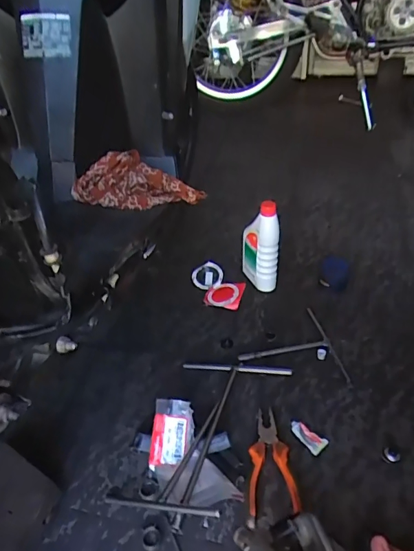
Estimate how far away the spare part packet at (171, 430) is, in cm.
64.8
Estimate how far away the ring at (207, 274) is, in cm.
99.2
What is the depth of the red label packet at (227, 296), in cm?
94.3
